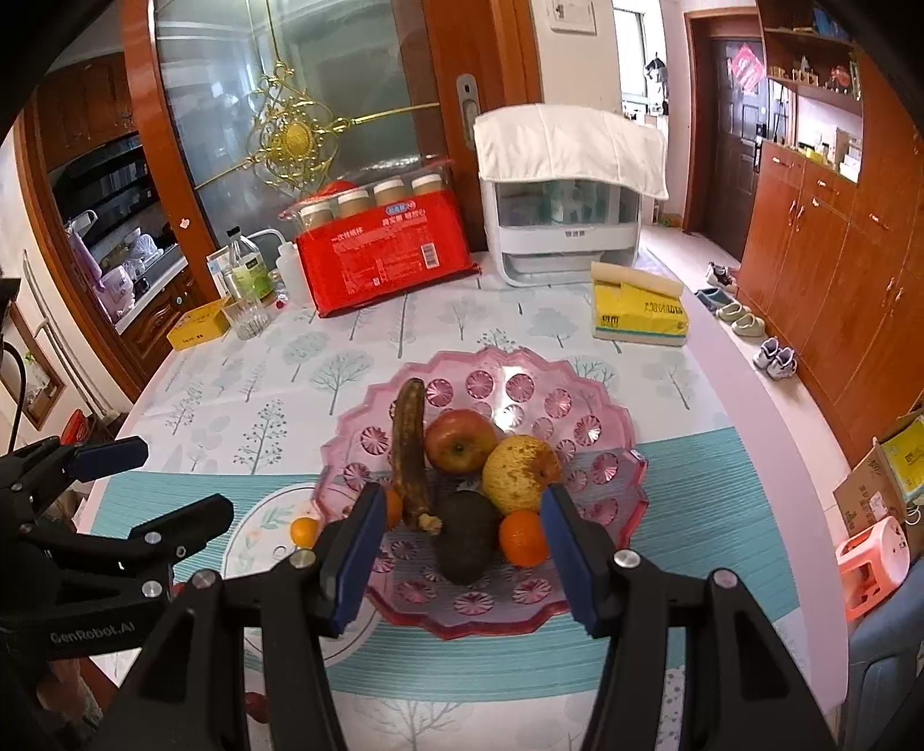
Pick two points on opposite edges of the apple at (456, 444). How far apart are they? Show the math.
Physical span ≈ 6.2 cm
Opposite edges: (439, 470), (478, 413)
Span in the image = √((478 - 439)² + (470 - 413)²) = 69 px
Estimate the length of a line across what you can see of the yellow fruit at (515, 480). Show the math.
Physical span ≈ 6.6 cm
Opposite edges: (496, 507), (543, 442)
Span in the image = √((543 - 496)² + (507 - 442)²) = 80 px
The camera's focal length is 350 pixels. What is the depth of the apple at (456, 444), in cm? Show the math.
Distance from the camera = focal length × physical span / span in the image = 350 × 6.2 / 69 = 31.4 cm
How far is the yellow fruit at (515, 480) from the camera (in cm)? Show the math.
Distance from the camera = focal length × physical span / span in the image = 350 × 6.6 / 80 = 28.9 cm
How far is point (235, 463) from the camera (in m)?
0.395
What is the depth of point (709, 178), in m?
2.061
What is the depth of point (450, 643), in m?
0.238
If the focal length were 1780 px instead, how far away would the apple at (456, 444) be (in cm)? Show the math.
Distance from the camera = focal length × physical span / span in the image = 1780 × 6.2 / 69 = 159.9 cm
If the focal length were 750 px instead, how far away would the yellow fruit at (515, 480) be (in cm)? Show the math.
Distance from the camera = focal length × physical span / span in the image = 750 × 6.6 / 80 = 61.9 cm
